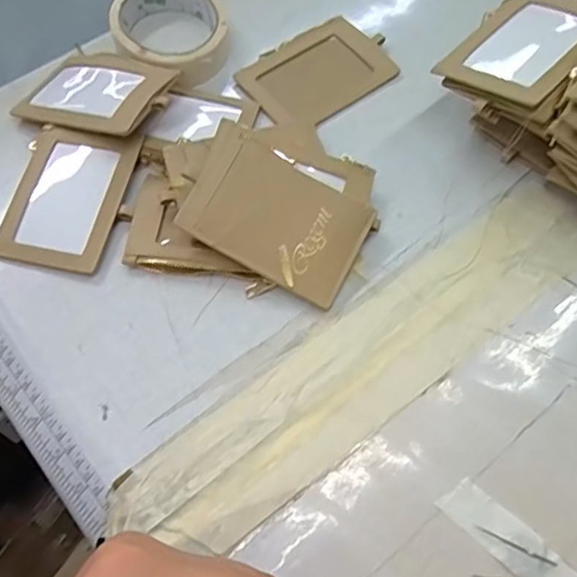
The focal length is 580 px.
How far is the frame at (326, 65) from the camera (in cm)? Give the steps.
Edge pixels: (259, 106), (381, 37)
Actual size ≈ 11.0 cm
Size in pixels = √((381 − 259)² + (106 − 37)²) = 140 px
Distance = focal length × actual size ÷ size in pixels = 580 × 11.0 ÷ 140 = 45.6 cm
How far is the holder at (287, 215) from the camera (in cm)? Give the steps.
Edge pixels: (200, 167), (361, 247)
Actual size ≈ 11.3 cm
Size in pixels = √((361 − 200)² + (247 − 167)²) = 180 px
Distance = focal length × actual size ÷ size in pixels = 580 × 11.3 ÷ 180 = 36.4 cm
